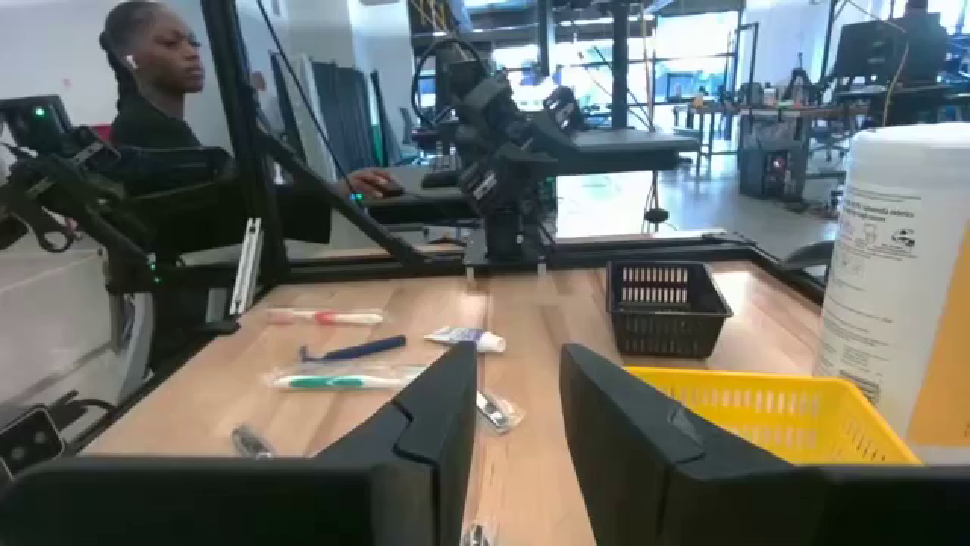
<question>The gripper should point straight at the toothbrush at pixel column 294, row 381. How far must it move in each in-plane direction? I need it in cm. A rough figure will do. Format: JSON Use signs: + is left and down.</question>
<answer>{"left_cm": 19, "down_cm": 21}</answer>
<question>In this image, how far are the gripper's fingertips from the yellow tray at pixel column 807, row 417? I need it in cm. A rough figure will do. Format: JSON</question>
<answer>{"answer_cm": 32}</answer>
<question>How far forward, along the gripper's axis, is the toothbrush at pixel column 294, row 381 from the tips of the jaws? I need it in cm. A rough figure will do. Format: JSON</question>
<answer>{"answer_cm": 32}</answer>
